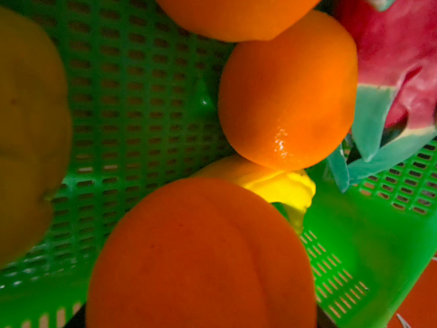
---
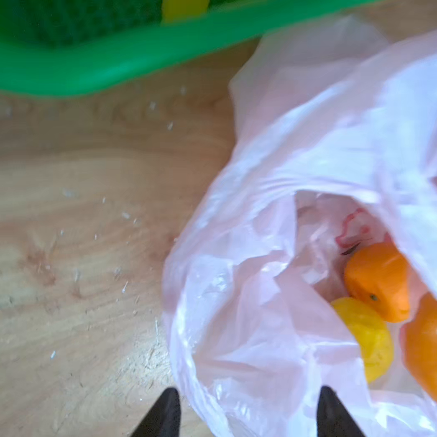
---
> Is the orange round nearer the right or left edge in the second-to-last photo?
right
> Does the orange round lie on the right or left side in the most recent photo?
right
